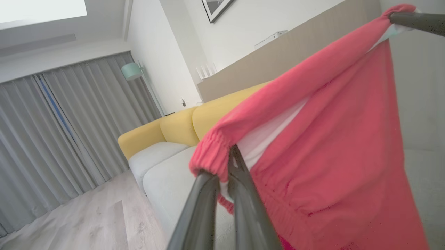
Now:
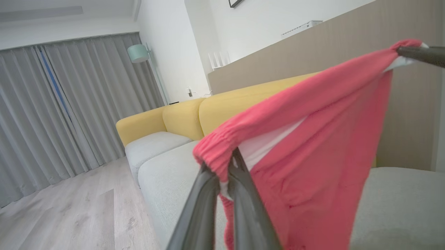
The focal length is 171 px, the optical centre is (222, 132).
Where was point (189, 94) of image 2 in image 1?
[183, 104]
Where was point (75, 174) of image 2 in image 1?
[83, 192]
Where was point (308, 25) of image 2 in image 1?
[274, 36]
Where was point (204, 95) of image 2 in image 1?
[197, 103]
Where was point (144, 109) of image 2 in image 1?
[142, 122]
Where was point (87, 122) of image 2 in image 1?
[89, 141]
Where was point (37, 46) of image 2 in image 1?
[36, 75]
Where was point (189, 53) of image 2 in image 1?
[178, 67]
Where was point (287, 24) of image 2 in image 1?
[261, 34]
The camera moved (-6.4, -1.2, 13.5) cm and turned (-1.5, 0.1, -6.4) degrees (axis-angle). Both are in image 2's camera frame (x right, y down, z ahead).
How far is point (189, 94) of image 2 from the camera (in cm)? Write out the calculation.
Same point in image 1: (183, 104)
Lens distortion: small
Corrected for the turn = (183, 104) rotated by (1.5, -0.1, 6.4) degrees = (186, 95)
Disparity in x = 186 - 189 = -3 px, too small to triangulate
Depth by eye: about 214.2 cm
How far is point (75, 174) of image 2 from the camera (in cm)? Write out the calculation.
Same point in image 1: (83, 192)
Lens distortion: too large to triangulate
Depth by eye: about 261.0 cm
